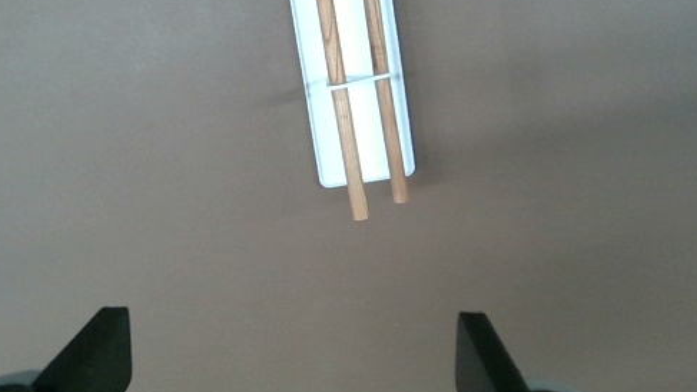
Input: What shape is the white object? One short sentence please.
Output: It's a long rectangle with rounded corners.
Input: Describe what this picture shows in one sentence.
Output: A view past two dark gripper fingers onto a plain brownish-grey surface, with two wooden sticks resting on a pale tray-like holder at the top edge.
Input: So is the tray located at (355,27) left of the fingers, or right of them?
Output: right
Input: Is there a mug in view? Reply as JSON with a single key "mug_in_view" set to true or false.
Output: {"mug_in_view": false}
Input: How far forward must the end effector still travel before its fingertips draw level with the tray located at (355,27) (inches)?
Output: 16.7 inches
